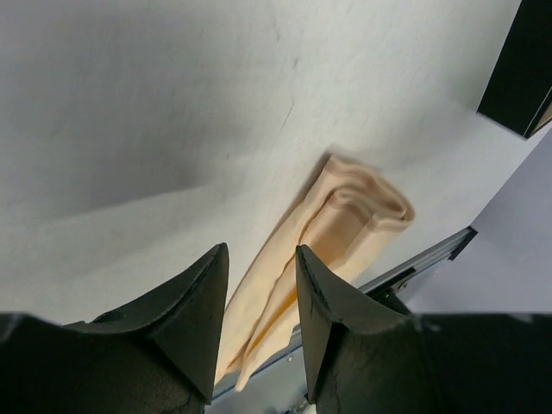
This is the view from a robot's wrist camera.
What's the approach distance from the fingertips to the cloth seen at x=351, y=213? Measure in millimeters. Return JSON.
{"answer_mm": 60}

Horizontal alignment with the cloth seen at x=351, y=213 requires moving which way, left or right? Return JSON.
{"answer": "right"}

